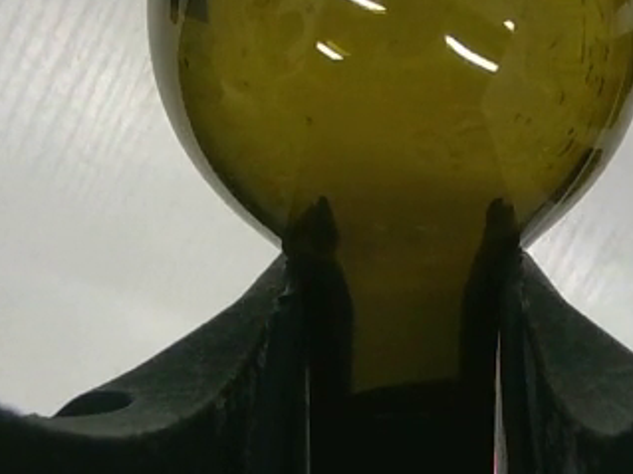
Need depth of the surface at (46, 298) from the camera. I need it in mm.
~271 mm
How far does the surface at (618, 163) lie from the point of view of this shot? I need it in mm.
~244 mm
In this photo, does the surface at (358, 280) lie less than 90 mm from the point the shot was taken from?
no
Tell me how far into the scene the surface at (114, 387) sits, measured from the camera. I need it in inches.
~3.5 in
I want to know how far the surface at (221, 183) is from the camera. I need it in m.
~0.116 m
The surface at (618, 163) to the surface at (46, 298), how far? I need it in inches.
~7.5 in
